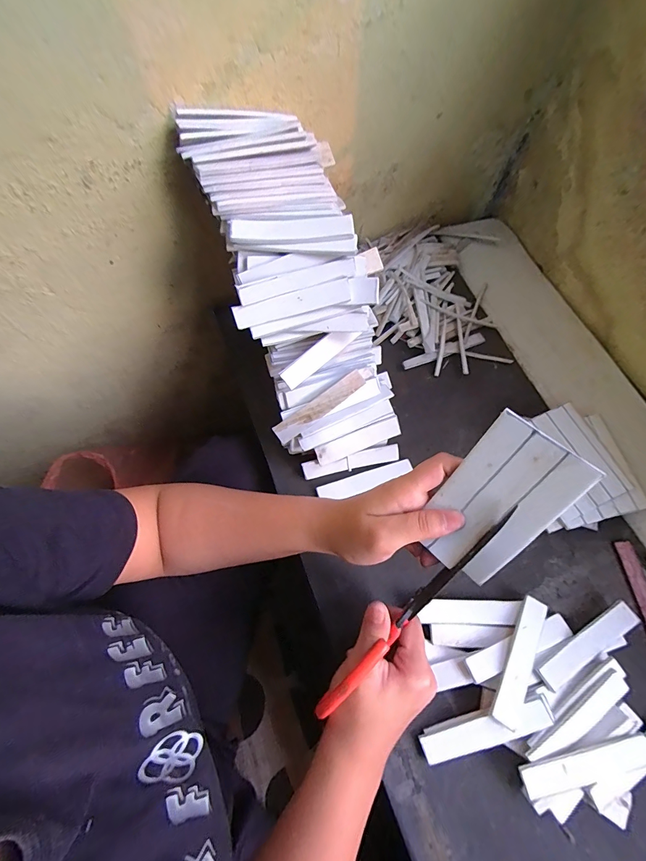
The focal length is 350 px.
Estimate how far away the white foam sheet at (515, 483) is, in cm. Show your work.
Endpoints: (554, 439), (447, 568)
Actual size ≈ 10.7 cm
Apparent size = √((554 − 447)² + (568 − 439)²) = 168 px
Distance = focal length × actual size / apparent size = 350 × 10.7 / 168 = 22.3 cm
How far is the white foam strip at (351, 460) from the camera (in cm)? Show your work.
Endpoints: (302, 472), (398, 451)
Actual size ≈ 10.8 cm
Apparent size = √((398 − 302)² + (472 − 451)²) = 98 px
Distance = focal length × actual size / apparent size = 350 × 10.8 / 98 = 38.6 cm
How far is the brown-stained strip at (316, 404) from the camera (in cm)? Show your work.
Endpoints: (277, 437), (367, 371)
Actual size ≈ 11.4 cm
Apparent size = √((367 − 277)² + (437 − 371)²) = 112 px
Distance = focal length × actual size / apparent size = 350 × 11.4 / 112 = 35.6 cm
